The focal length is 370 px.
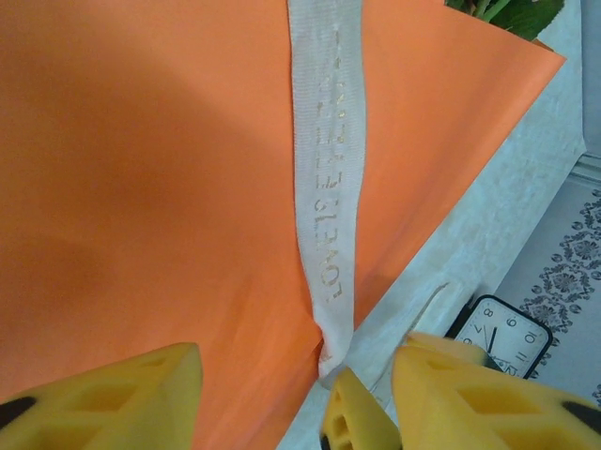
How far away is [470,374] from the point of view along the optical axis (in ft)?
0.245

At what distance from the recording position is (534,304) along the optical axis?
589mm

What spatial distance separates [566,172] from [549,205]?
6.6 centimetres

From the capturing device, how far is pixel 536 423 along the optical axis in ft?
0.194

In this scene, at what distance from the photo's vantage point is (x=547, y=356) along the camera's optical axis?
22.15 inches

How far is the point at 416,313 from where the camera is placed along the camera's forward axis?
15.64 inches

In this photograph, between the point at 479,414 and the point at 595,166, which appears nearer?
the point at 479,414

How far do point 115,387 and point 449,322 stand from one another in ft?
1.645

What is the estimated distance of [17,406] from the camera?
63 mm

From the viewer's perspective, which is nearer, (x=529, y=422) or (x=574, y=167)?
(x=529, y=422)

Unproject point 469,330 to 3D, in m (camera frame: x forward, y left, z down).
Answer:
(0.501, -0.239, 0.140)

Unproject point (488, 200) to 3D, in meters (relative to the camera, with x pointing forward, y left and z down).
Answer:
(0.392, -0.207, -0.030)

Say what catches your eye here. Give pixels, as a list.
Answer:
- ribbon (329, 187)

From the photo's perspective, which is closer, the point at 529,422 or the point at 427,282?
the point at 529,422

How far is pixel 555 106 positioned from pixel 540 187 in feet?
0.468

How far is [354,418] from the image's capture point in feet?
0.650

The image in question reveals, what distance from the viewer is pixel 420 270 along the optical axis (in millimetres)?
352

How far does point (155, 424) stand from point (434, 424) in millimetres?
50
